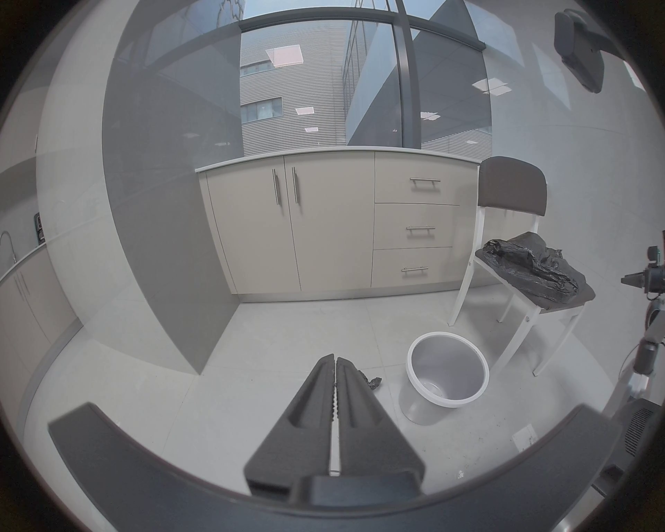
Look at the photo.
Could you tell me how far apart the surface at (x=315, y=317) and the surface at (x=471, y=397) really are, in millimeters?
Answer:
around 764 mm
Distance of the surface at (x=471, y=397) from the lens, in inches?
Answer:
around 11.1 in
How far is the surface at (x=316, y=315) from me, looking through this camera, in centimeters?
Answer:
around 94.5 cm
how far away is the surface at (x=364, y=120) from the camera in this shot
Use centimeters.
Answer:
around 105.6 cm
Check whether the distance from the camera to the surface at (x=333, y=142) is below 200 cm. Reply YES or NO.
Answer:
YES
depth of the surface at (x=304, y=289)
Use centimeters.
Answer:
around 94.6 cm
